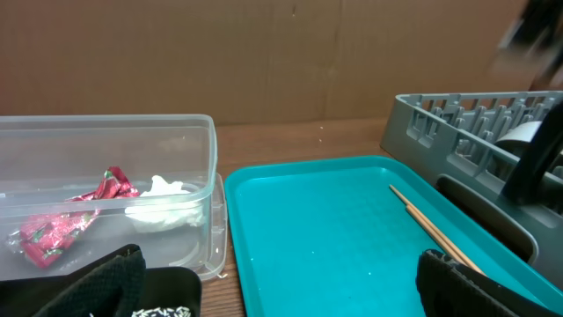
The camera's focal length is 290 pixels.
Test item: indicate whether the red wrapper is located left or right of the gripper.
The answer is left.
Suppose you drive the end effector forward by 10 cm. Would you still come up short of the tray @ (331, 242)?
yes
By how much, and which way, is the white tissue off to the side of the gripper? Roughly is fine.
Approximately 11 cm left.
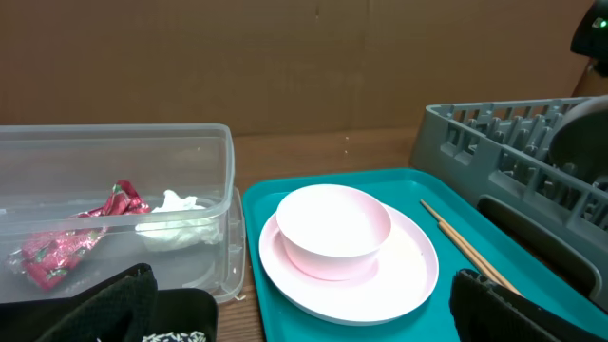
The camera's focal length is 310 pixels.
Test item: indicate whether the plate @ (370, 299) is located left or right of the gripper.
The answer is right.
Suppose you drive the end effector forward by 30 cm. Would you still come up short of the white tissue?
no
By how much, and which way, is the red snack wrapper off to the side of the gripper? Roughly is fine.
Approximately 19 cm left.
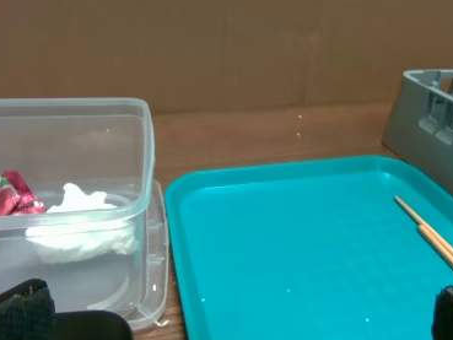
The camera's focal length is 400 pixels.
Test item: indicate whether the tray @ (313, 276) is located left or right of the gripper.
The answer is right.
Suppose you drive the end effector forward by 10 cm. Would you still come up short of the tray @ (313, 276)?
yes
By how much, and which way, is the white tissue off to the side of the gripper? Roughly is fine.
Approximately 9 cm left.
